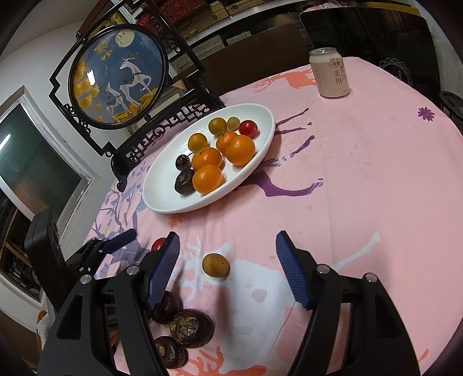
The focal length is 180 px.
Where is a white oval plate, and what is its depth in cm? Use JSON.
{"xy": [174, 202], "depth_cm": 26.7}
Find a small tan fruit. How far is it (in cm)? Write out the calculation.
Location: (216, 264)
Endpoints: (201, 262), (230, 268)
Apparent span = sqrt((230 - 201)**2 + (268 - 262)**2) = 30 px
True span ~ 2.8 cm
Distance = focal length * true span / apparent span = 180 * 2.8 / 30 = 16.8 cm
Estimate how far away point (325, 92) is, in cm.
25.2
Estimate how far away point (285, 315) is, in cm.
11.0
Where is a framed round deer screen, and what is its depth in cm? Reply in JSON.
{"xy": [119, 75], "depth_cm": 32.7}
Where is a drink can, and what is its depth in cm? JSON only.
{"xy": [330, 72], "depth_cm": 21.4}
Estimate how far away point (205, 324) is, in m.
0.123
